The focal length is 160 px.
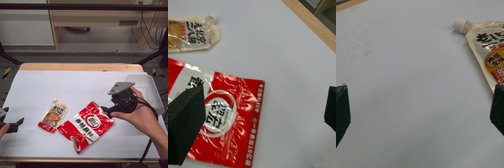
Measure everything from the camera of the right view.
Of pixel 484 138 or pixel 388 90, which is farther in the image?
pixel 388 90

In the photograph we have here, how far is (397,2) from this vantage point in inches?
13.69

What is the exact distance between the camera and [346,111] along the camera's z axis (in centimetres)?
8.5

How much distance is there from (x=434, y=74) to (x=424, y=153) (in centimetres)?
10.0

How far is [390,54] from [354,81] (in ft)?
0.224

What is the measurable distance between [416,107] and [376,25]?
19.1 cm

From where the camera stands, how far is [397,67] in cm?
22.6

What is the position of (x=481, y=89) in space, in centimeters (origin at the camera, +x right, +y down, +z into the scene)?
(7.0, 0.6, 19.6)

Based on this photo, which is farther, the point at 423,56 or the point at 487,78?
the point at 423,56

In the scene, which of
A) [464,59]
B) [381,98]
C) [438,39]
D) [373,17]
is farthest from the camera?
[373,17]

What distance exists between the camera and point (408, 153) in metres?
0.155

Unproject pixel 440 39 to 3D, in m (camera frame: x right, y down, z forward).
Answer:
(0.032, -0.069, 0.258)

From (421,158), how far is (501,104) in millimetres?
94

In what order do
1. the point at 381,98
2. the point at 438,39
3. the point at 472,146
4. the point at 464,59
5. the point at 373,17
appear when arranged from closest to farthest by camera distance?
the point at 472,146 → the point at 381,98 → the point at 464,59 → the point at 438,39 → the point at 373,17

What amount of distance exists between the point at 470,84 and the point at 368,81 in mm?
130

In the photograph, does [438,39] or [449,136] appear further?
[438,39]

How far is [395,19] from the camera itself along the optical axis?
30.5cm

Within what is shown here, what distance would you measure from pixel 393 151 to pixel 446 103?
7.7 cm

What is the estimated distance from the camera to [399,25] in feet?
0.955

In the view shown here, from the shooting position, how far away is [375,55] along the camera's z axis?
0.805 ft

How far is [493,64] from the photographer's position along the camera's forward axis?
7.97 inches

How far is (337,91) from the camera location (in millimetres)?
81

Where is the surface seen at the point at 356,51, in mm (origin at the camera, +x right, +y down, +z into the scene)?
(-104, -54, 255)
